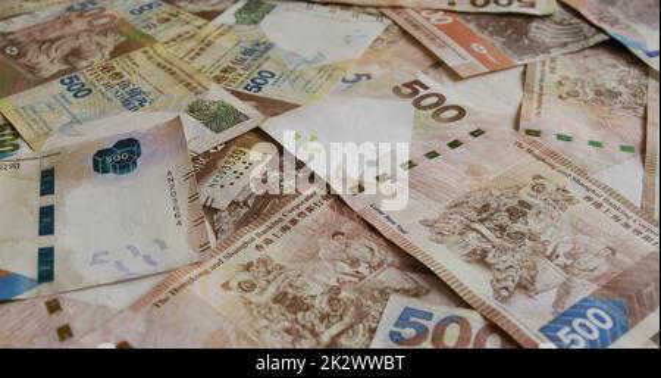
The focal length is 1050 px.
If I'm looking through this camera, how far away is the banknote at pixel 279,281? It's 29.5 centimetres away.
